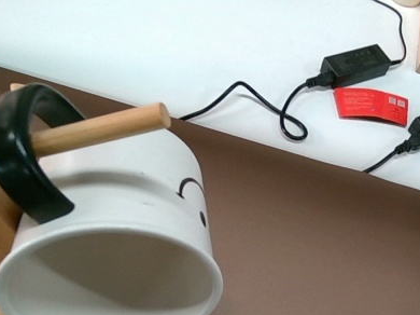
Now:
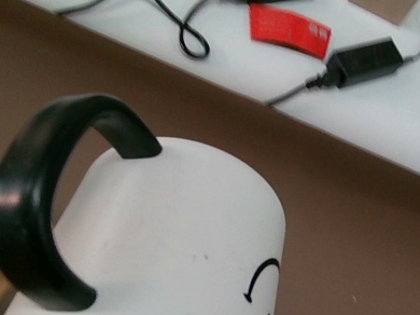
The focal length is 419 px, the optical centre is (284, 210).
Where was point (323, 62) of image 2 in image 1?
[406, 128]
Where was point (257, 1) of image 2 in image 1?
[340, 85]
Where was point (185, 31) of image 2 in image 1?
[285, 119]
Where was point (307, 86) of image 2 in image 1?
[397, 152]
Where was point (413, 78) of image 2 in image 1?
out of view
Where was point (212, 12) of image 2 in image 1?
[304, 100]
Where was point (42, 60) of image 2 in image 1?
hidden
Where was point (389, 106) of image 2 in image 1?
out of view
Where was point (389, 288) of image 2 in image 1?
out of view
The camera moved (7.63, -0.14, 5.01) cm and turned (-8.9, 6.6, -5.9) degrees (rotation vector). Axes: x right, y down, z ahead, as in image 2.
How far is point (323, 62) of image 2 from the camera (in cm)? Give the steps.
Match in image 1: (406, 128)
Lens distortion: small
Corrected for the turn = (406, 128) rotated by (8.9, -6.6, 5.9) degrees = (370, 72)
Disparity in x = 370 - 323 = 47 px
Pixels from centre = 370 - 284 = 86 px
Depth = (focal length × move right - pixels from centre × move ahead) / disparity = (419 × 7.63 - 86 × 5.01) / 47 = (3196.97 - 430.86) / 47 = 2766.11 / 47 = 58.9 cm
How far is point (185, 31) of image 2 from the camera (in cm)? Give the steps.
Match in image 1: (285, 119)
Lens distortion: small
Corrected for the turn = (285, 119) rotated by (8.9, -6.6, 5.9) degrees = (249, 45)
Disparity in x = 249 - 185 = 64 px
Pixels from centre = 249 - 284 = -35 px
Depth = (focal length × move right - pixels from centre × move ahead) / disparity = (419 × 7.63 - (-35) × 5.01) / 64 = (3196.97 - (-175.35)) / 64 = 3372.32 / 64 = 52.7 cm
